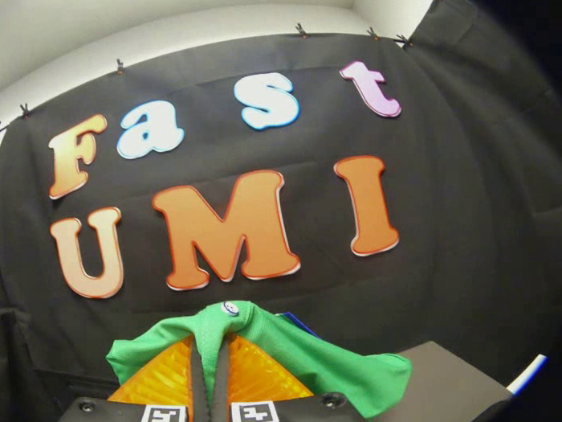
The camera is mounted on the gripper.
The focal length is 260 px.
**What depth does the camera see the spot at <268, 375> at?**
About 8.6 cm

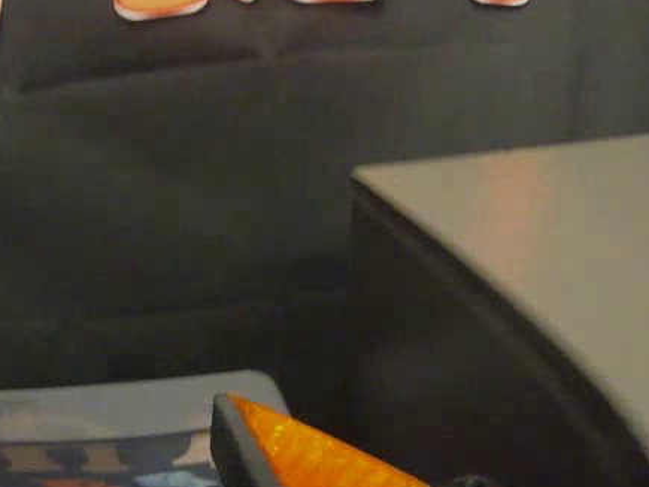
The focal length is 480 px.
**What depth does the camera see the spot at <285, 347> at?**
About 79.3 cm

